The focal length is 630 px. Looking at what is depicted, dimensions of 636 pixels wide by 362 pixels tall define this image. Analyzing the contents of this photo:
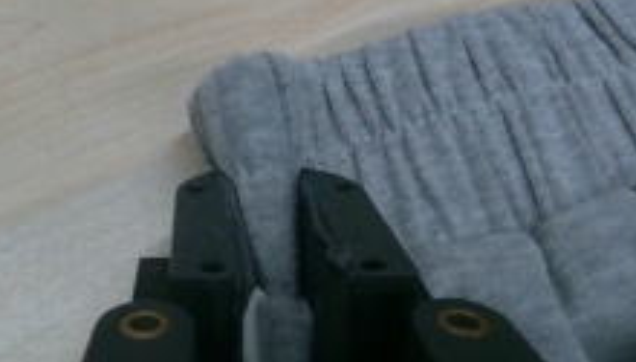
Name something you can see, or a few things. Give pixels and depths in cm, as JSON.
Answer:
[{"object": "elastic waistband", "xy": [469, 105], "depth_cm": 12.9}]

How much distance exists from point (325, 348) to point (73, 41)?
8.0 cm

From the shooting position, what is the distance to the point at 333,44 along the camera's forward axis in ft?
0.45

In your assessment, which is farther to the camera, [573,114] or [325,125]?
[573,114]

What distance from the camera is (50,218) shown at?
108mm

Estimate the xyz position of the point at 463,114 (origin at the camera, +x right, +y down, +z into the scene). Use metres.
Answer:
(0.027, -0.013, 0.127)

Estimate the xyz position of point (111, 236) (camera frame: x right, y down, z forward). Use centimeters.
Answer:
(-3.8, 1.0, 11.1)

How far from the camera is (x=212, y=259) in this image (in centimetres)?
7.8

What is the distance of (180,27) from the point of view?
130mm

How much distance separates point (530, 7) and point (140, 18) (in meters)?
0.09

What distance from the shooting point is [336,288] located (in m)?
0.08

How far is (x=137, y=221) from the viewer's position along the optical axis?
11.3 centimetres

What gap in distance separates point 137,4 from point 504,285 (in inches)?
3.51

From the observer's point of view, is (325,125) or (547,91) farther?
(547,91)

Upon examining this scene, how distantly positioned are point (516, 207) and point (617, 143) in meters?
0.03

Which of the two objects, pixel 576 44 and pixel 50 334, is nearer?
pixel 50 334

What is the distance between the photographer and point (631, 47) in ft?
0.50

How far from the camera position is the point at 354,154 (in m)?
0.12
